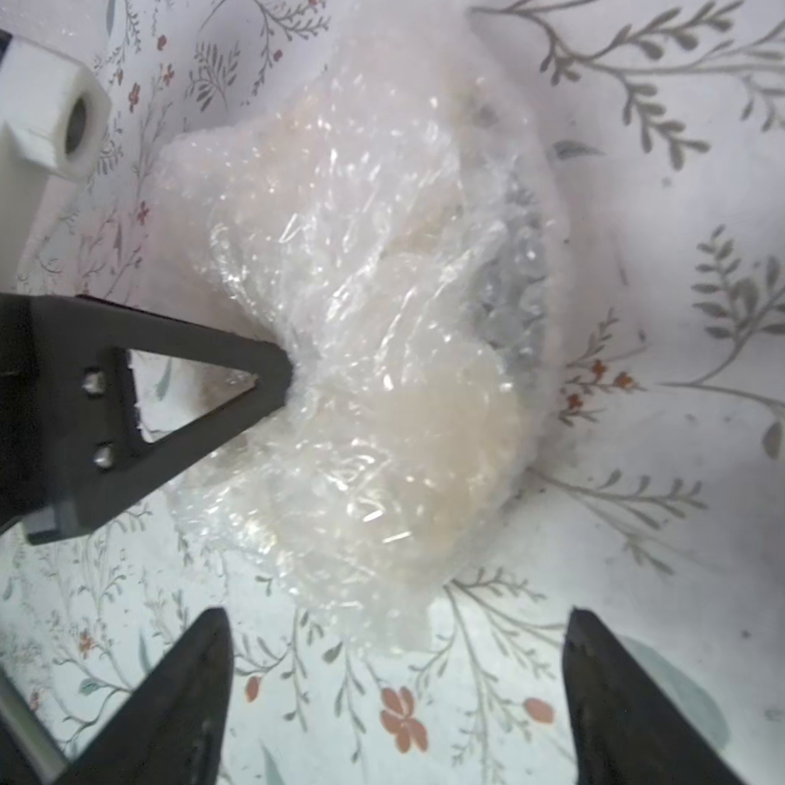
Depth aside, aligning with the bubble wrap seen at column 364, row 215 needs a move of 10 mm to the left and 53 mm up.
In this image, the depth of the bubble wrap seen at column 364, row 215 is roughly 145 mm.
